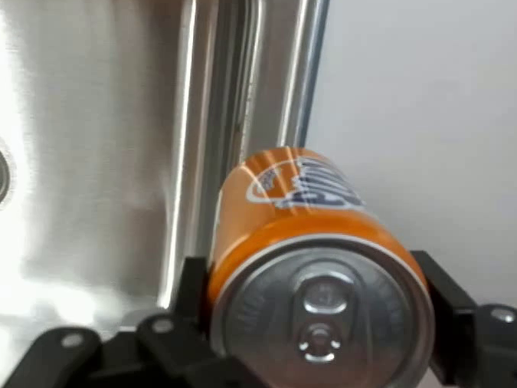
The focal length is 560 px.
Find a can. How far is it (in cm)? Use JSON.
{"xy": [315, 290], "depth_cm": 13.7}
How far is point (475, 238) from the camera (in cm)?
29.7
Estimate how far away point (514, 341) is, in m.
0.111
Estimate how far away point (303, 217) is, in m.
0.140
